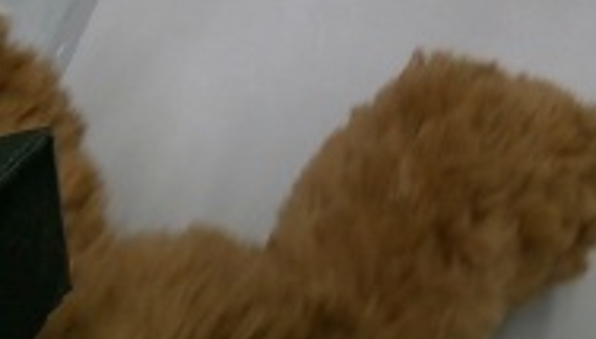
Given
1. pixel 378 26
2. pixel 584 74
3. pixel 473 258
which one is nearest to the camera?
pixel 473 258

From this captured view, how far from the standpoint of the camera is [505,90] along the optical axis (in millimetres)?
187

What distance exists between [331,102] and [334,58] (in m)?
0.021

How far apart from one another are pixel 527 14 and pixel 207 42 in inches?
5.09

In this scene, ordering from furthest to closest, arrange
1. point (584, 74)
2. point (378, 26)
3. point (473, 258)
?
point (378, 26) > point (584, 74) > point (473, 258)

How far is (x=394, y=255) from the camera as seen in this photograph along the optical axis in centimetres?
17.0

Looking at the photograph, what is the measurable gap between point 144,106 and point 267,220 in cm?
7.5

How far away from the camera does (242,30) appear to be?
28.5cm

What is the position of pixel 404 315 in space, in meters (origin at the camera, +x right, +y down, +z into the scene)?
(0.025, 0.034, 0.165)

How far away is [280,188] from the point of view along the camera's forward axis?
0.247m

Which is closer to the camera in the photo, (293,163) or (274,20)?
(293,163)

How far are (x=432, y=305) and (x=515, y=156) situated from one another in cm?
4.6

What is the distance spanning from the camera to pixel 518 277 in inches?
7.15

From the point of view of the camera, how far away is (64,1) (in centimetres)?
31.4

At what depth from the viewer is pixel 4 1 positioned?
1.056 feet

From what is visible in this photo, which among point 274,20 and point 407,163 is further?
point 274,20

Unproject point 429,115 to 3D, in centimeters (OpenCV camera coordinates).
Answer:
(3.6, -1.5, 18.5)

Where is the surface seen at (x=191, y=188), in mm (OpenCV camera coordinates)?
(-39, 6, 255)

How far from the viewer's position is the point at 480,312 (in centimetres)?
17.2

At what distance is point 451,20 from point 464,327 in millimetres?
138

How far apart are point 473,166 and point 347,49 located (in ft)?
0.345

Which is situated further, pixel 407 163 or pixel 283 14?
pixel 283 14

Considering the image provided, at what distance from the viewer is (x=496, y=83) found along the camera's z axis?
189 mm
